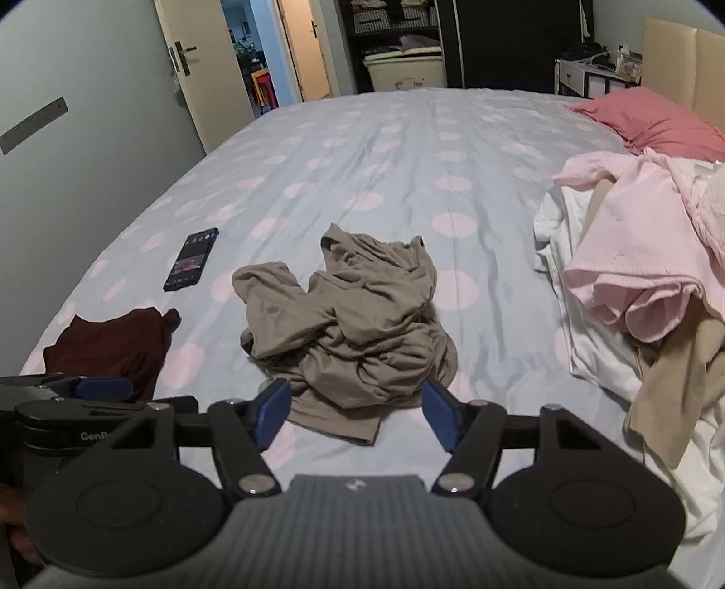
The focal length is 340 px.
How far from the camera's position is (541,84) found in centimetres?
170.9

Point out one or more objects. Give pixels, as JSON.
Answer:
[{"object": "red pillow", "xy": [653, 120]}]

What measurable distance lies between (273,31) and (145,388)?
12.229ft

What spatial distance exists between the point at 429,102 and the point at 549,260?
100.6 cm

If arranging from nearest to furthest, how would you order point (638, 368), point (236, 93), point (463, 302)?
1. point (638, 368)
2. point (463, 302)
3. point (236, 93)

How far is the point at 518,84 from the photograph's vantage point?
1.775m

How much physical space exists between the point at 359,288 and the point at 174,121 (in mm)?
2060

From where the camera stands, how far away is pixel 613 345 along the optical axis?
0.929ft

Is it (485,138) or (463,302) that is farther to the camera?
(485,138)

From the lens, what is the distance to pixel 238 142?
1.158 metres

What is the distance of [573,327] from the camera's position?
12.86 inches

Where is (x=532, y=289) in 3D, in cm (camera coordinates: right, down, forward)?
(22.3, -2.0, 40.1)

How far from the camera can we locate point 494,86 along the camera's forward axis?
1.851 metres

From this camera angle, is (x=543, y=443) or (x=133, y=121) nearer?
(x=543, y=443)

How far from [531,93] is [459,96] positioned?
0.375m

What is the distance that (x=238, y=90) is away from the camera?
83.67 inches

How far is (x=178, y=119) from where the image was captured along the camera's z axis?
1.687 m

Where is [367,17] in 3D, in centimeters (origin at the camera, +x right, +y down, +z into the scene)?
(5.4, -208.8, 180.7)
